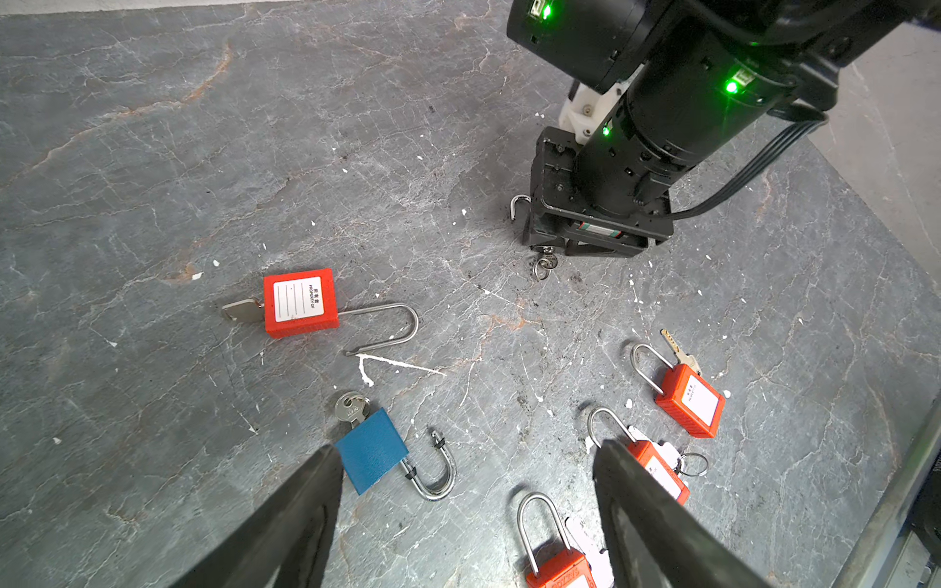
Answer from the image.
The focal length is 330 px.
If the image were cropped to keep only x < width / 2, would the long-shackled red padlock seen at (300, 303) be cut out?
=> No
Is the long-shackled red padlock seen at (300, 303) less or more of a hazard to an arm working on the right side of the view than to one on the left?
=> Less
